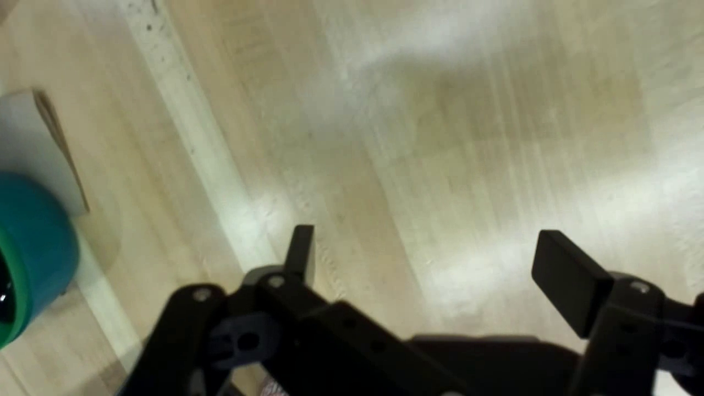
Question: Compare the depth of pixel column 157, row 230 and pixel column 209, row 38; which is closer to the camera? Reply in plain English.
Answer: It's pixel column 209, row 38.

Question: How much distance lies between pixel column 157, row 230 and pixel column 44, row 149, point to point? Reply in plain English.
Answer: Close to 3.5 in.

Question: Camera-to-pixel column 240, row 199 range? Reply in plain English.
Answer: I'd say 9.7 in.

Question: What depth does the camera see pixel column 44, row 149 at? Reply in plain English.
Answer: Pixel column 44, row 149 sits about 10.3 in away.

